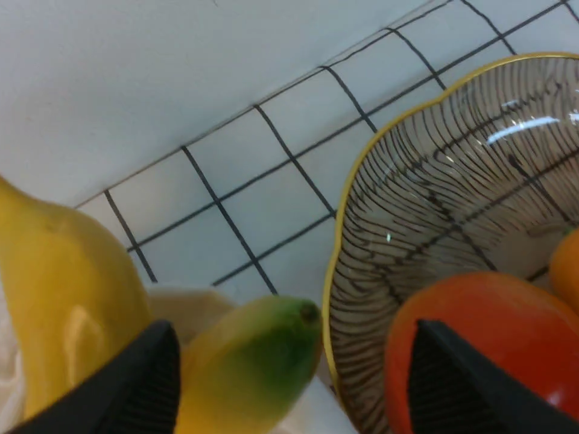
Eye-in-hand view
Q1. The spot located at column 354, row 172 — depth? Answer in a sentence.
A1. I'd estimate 0.26 m.

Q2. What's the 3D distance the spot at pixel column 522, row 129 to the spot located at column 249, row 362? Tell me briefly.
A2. Just about 0.23 m.

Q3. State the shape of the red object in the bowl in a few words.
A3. Rounded, like a ball

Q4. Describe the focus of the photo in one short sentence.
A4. The photo is somewhat soft and blurry, especially on the dark gripper tips at the bottom.

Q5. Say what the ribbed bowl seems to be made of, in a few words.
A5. Clear glass or plastic

